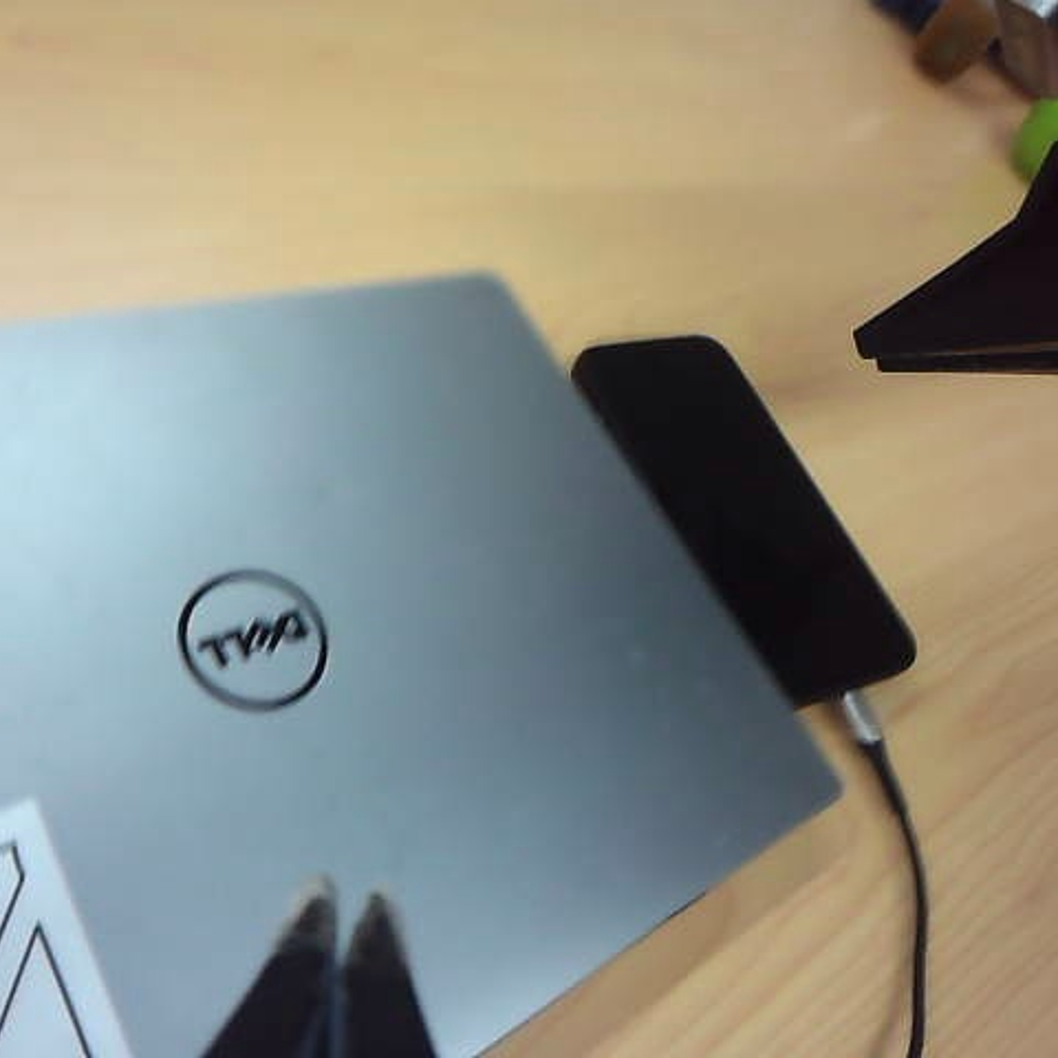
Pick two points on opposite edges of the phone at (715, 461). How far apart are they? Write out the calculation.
Actual size ≈ 16.2 cm
Endpoints: (634, 342), (866, 683)
Size in pixels = sqrt((866 - 634)^2 + (683 - 342)^2) = 412 px
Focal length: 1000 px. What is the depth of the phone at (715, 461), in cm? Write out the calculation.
Depth = focal length * actual size / size in pixels = 1000 * 16.2 / 412 = 39.3 cm
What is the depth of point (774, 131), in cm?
62.0
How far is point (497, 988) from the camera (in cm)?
24.1
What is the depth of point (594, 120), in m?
0.535
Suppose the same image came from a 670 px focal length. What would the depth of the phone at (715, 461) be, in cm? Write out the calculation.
Depth = focal length * actual size / size in pixels = 670 * 16.2 / 412 = 26.3 cm
